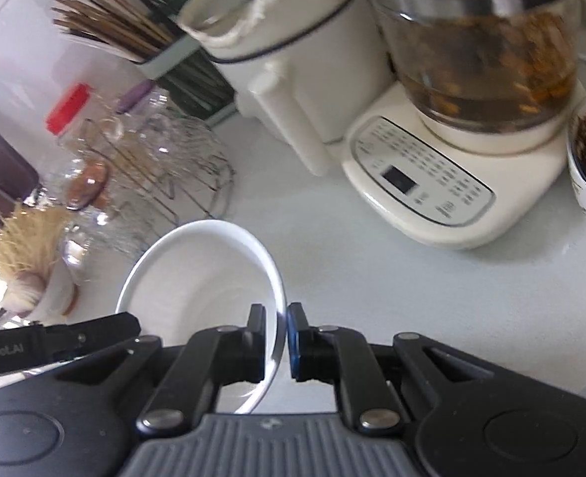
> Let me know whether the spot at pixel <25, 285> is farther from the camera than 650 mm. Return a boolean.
False
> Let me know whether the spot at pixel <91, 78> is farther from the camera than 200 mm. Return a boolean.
True
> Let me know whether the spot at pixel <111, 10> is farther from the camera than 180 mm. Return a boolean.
True
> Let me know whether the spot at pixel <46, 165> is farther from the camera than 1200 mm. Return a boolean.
False
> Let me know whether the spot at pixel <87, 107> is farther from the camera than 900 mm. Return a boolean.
False
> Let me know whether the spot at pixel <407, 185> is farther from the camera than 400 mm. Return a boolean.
False
